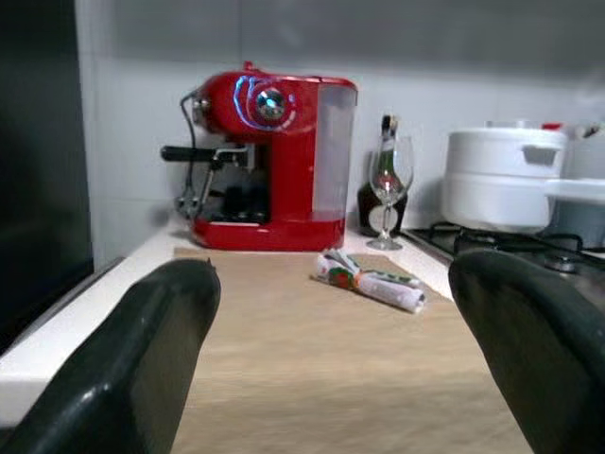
is the camera less than 890 mm away from the surface at [462, 240]
Yes or no? -> Yes.
Taking the surface at [370, 323] as the closer one, how much farther is the surface at [253, 159] (mm)? Reply in plain English. -> Looks like 265 mm.
Which is at a greater distance from the camera, the surface at [346, 82] or the surface at [437, 434]? Reply in plain English. -> That's the surface at [346, 82].
Q: distance between the surface at [437, 434] and the surface at [346, 82] (mm)? Reply in plain English. -> Approximately 460 mm.
Which one is less deep in the scene, the surface at [562, 159] or the surface at [95, 128]? Reply in plain English. -> The surface at [562, 159], by the look of it.
Say how far the surface at [95, 128] is from the surface at [562, 159]. In mm, please. Reply in plain English. -> Estimated: 780 mm.
